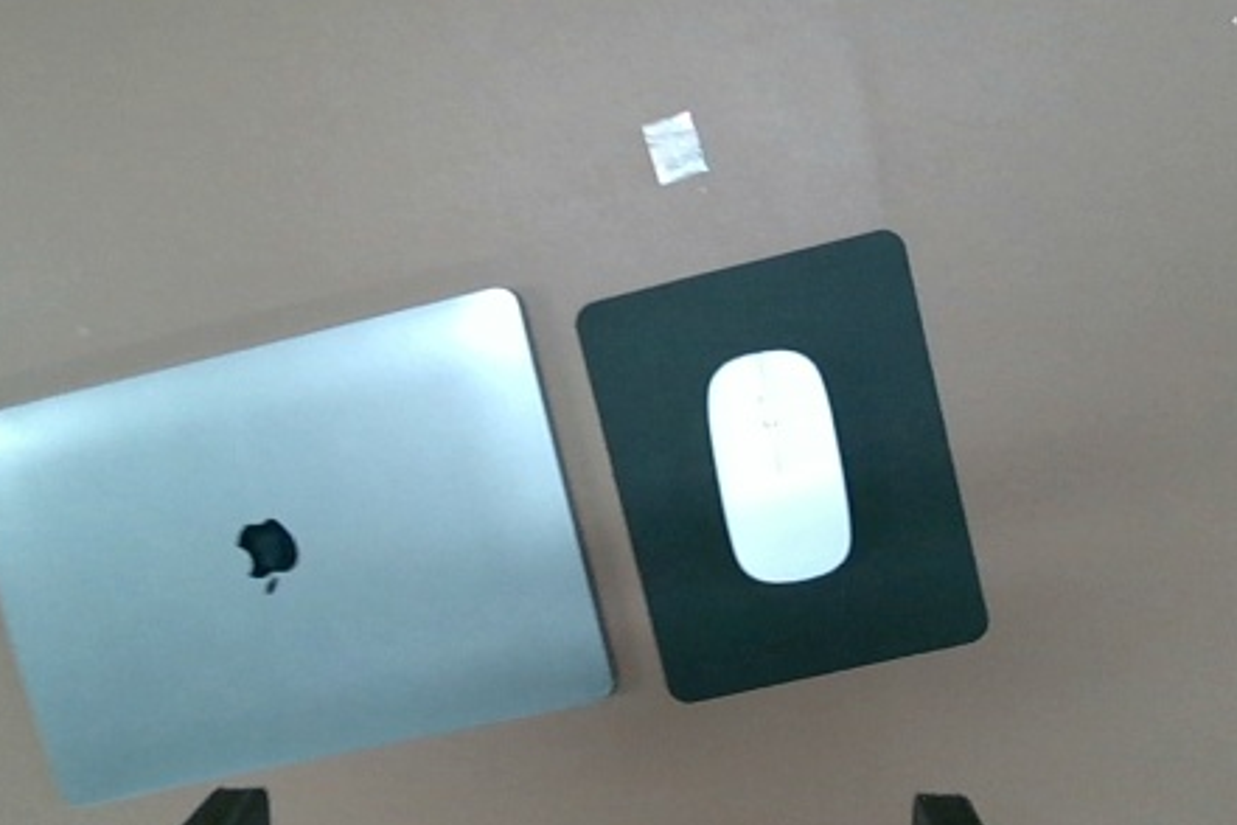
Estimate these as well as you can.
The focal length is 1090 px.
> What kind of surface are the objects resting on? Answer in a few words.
A plain brownish surface
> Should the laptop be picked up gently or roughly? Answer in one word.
Gently
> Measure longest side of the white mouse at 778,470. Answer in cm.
My estimate is 11.5 cm.
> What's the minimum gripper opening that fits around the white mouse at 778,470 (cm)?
6.1 cm or so.
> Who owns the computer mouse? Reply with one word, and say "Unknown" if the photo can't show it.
Unknown
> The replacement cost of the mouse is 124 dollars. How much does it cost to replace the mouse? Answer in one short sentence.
Replacing the mouse costs 124 dollars.
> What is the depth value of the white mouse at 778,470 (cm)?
Looks like 53.2 cm.
